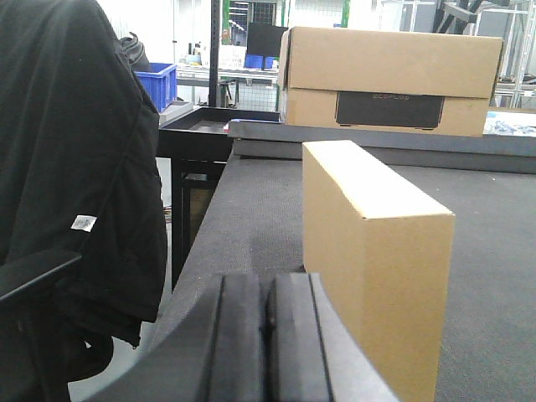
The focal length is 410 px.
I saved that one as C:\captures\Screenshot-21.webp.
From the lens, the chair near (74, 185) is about 80.4cm away.
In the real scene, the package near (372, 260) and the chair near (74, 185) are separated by 70.3cm, point to point.
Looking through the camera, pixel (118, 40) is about 86.7cm away.
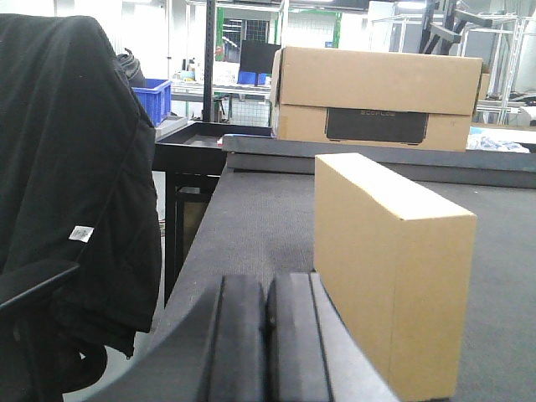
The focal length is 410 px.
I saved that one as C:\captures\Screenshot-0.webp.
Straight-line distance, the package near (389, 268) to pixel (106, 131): 73.0cm.
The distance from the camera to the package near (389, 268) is 29.4cm.
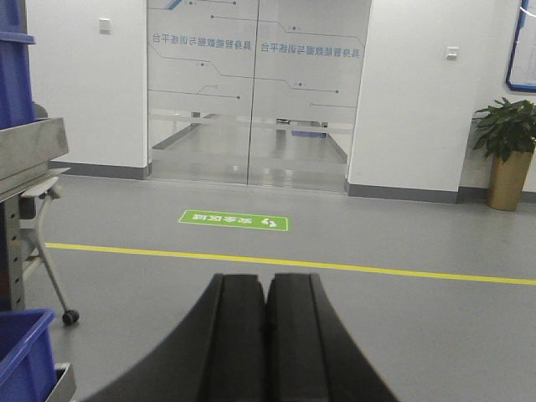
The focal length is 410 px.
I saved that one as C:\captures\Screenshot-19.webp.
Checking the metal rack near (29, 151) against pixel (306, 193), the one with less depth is the metal rack near (29, 151).
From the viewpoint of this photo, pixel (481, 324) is 182.2cm away.
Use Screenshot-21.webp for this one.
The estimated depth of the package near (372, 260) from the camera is 24.7cm.
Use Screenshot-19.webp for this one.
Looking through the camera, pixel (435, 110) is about 349.4cm away.
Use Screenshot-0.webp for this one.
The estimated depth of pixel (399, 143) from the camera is 102.8cm.
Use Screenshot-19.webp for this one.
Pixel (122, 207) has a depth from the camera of 297.6cm.
